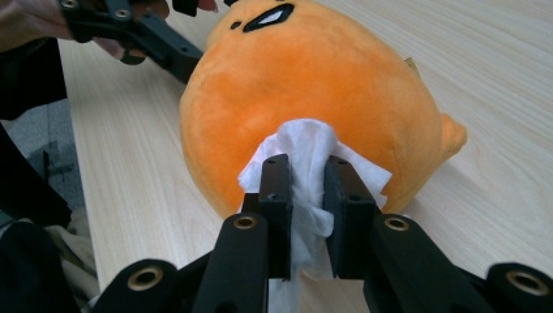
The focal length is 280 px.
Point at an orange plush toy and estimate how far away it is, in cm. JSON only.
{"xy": [294, 64], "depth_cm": 12.5}
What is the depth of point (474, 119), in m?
0.198
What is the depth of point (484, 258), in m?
0.148
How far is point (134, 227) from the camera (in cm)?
19.5
